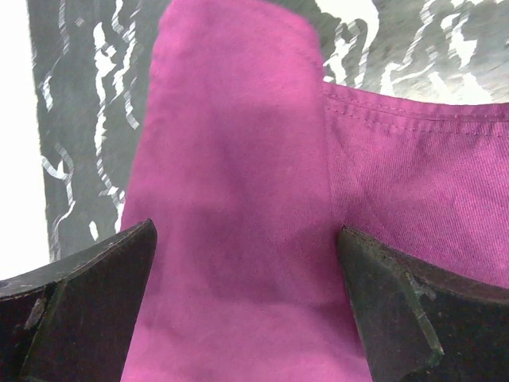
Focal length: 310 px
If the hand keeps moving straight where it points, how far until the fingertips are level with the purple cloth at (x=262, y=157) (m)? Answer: 0.020 m
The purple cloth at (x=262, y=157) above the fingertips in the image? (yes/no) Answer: Yes
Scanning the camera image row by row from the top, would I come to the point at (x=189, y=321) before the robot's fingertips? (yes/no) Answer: No
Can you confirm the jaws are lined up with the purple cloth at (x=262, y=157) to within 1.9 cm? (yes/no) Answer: No
